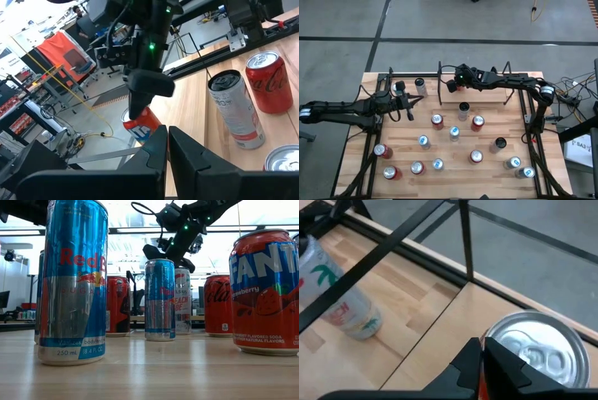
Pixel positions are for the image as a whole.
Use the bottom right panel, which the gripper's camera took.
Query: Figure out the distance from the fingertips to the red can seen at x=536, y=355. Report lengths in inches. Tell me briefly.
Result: Approximately 1.2 inches.
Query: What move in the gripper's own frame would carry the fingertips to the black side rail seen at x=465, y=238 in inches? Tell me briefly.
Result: That's 0.4 inches left, 2.1 inches up and 5.3 inches forward.
